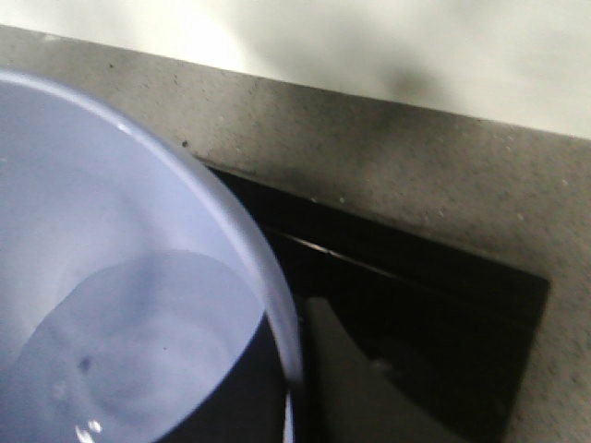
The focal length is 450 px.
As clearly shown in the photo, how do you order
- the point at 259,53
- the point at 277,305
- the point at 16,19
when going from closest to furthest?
the point at 277,305 → the point at 259,53 → the point at 16,19

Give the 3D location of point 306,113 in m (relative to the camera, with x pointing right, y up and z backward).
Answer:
(0.007, 0.092, -0.422)

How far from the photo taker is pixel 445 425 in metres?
0.285

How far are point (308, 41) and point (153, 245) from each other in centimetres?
27.4

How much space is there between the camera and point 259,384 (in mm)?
77

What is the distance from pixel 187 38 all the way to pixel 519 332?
0.386m

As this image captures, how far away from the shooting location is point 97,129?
0.126m

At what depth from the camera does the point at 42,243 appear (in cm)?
15.3

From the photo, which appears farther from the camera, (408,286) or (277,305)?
(408,286)

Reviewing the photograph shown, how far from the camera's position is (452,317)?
0.307 metres

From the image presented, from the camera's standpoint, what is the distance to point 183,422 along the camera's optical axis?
0.220 ft

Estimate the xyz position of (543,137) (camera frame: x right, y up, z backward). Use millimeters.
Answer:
(180, 55, -336)

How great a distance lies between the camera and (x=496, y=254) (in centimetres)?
31.6

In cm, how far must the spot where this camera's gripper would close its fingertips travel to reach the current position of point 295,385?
2.7

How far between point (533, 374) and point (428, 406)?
67 mm

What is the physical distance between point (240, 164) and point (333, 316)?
13.11 inches

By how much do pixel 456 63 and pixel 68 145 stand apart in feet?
0.910

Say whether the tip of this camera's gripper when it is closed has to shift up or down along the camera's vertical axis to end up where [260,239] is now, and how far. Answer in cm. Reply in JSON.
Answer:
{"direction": "up", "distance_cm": 2.5}

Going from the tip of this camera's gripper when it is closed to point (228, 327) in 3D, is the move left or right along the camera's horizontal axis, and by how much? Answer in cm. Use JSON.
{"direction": "left", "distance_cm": 2.2}

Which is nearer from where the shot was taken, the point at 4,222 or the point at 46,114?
the point at 46,114

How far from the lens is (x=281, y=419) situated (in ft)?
0.223

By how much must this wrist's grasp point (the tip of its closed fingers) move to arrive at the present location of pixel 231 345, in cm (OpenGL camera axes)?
(-2.2, -0.9, -2.2)

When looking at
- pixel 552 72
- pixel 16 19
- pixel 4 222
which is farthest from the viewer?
pixel 16 19

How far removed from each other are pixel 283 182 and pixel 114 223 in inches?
10.07

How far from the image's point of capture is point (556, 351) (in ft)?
0.934

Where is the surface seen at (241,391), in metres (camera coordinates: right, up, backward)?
(-0.009, -0.029, -0.074)

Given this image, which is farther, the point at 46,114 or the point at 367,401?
the point at 46,114
